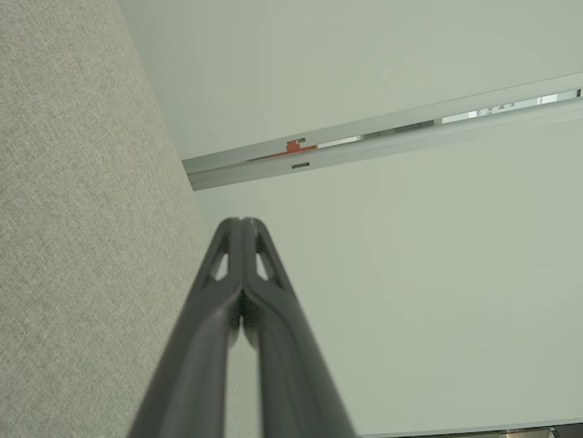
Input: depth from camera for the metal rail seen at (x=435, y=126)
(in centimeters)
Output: 73.8 cm
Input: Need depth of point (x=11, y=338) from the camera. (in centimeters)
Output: 16.2 cm
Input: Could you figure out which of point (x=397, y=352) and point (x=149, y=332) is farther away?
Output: point (x=397, y=352)
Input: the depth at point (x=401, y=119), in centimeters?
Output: 73.1 cm
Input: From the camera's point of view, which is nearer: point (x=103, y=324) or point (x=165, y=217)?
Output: point (x=103, y=324)
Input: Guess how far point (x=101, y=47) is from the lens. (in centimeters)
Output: 28.3 cm
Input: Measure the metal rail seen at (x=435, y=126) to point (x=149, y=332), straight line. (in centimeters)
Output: 63.4 cm
